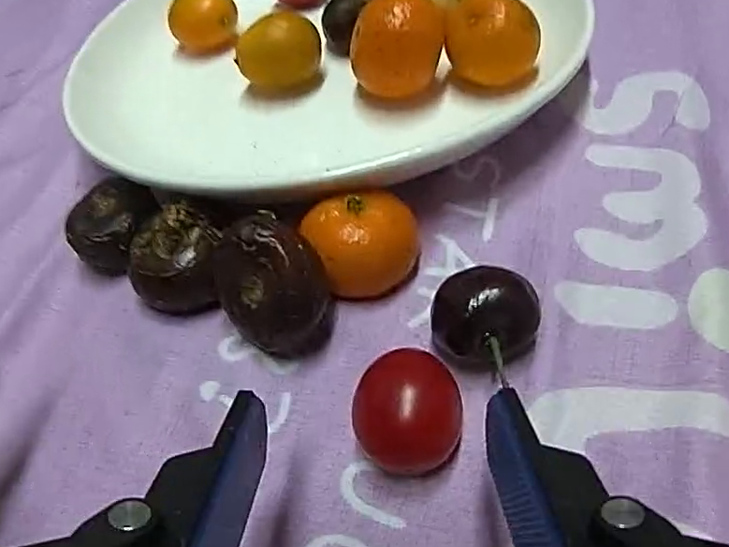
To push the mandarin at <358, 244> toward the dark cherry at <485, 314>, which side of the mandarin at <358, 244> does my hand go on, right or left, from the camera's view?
left
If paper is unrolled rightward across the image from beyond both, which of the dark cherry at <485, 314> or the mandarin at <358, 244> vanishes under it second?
the dark cherry
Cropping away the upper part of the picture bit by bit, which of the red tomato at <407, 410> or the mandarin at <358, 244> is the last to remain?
the red tomato
